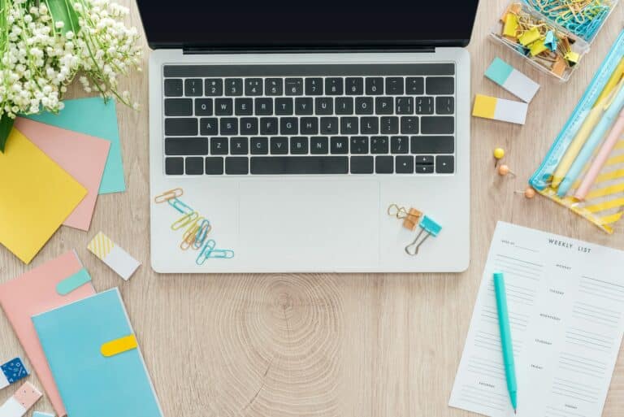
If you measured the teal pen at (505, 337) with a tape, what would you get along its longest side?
About 136 mm

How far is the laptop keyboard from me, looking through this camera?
About 819 mm

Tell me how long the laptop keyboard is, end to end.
About 275 mm

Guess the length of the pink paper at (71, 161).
About 113 mm

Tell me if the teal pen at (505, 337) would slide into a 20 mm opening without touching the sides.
Yes

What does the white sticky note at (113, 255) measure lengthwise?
About 52 mm

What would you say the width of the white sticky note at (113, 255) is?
About 22 mm

